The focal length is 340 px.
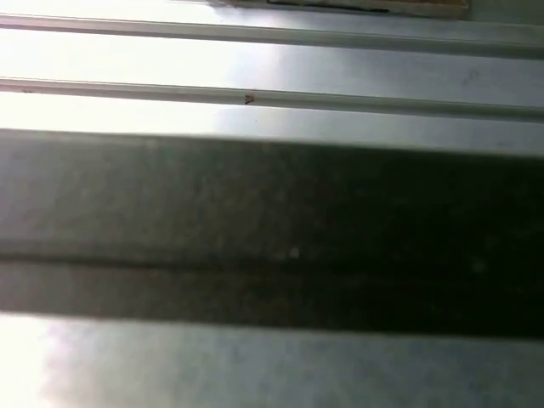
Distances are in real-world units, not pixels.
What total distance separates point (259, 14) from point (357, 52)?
0.210 feet

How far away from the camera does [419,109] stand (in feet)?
0.66

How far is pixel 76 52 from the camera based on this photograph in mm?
201

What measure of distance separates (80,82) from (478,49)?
0.24 meters

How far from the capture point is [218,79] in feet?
0.66

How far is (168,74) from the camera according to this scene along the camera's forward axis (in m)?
0.20

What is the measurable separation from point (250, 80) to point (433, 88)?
0.11 meters

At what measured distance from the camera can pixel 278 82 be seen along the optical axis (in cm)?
20.1

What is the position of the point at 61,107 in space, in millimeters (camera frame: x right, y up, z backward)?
(-124, 60, -198)

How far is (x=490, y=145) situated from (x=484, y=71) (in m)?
0.05

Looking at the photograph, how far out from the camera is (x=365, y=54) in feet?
0.67

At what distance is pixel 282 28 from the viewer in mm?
204

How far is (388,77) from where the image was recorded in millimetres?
201

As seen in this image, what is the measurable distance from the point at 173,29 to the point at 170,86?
3.7 cm

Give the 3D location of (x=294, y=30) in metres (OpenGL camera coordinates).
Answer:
(0.015, 0.108, -0.204)

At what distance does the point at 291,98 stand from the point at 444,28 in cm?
10.4

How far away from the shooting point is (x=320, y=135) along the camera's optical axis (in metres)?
0.20

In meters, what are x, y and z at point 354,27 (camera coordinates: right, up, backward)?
(0.051, 0.110, -0.204)
